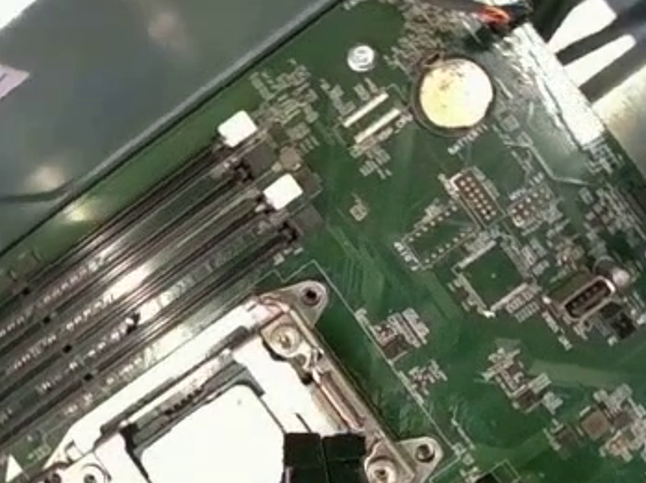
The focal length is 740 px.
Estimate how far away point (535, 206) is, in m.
0.21
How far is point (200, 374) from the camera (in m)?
0.21
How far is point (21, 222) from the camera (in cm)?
20.3
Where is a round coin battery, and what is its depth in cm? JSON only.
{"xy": [452, 93], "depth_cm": 20.3}
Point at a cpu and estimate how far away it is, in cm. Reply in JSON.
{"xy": [217, 443], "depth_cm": 20.6}
